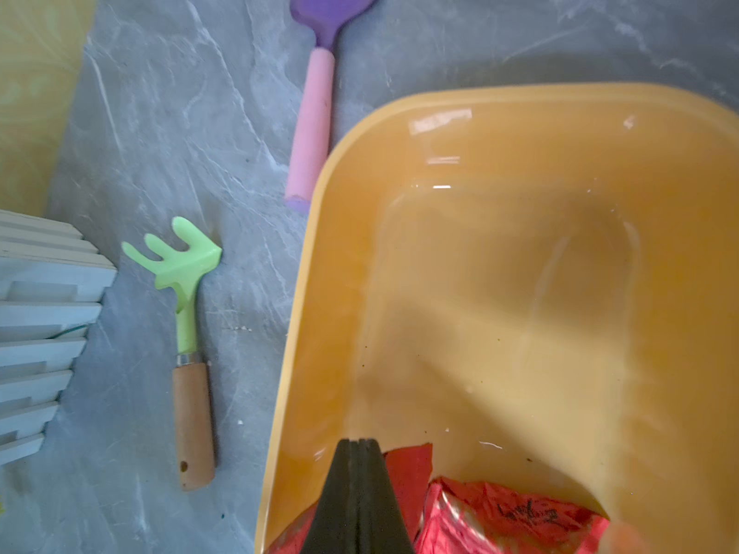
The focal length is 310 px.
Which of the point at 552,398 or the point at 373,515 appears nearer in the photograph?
the point at 373,515

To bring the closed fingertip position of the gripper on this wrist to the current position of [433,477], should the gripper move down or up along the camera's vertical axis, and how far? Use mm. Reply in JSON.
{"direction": "down", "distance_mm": 57}

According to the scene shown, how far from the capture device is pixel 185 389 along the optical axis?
22.2 centimetres

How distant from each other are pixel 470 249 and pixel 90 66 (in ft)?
1.43

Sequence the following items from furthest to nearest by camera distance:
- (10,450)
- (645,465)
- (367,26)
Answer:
1. (10,450)
2. (367,26)
3. (645,465)

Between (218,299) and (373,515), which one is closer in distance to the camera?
(373,515)

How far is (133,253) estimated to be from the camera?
24.1cm

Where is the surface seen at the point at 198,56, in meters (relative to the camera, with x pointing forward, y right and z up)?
(0.273, -0.155, 0.187)

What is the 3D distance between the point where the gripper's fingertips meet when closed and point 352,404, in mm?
108

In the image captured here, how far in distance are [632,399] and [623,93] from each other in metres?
0.12

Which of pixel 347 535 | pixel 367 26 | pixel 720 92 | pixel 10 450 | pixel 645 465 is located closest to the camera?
pixel 347 535

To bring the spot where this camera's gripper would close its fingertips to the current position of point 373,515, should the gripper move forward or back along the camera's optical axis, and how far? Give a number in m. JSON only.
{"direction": "back", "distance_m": 0.030}

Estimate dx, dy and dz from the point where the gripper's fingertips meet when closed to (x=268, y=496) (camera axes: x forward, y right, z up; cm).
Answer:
(5.0, -4.3, -4.7)

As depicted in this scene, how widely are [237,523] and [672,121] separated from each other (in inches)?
12.39

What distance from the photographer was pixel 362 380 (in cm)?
20.0

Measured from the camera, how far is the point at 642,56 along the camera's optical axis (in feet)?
0.57

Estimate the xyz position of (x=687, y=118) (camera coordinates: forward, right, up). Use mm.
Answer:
(112, 106, 50)

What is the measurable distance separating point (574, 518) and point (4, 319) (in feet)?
1.28

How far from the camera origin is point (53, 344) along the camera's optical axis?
25.9cm

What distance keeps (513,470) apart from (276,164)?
0.24 meters

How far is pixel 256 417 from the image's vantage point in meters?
0.22

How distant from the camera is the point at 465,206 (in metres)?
0.19

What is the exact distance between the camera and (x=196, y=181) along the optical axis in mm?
262

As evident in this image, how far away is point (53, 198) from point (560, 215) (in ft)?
1.56

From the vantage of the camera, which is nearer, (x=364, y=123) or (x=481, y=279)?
(x=364, y=123)

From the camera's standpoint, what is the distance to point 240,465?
0.733ft

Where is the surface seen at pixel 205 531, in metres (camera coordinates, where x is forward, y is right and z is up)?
(0.229, -0.125, -0.181)
